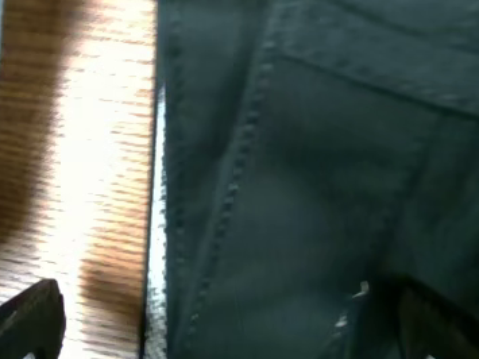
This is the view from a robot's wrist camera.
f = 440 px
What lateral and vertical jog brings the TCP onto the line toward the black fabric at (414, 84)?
Translate 42 millimetres right and 41 millimetres up.

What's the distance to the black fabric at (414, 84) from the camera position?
Maybe 99 millimetres.

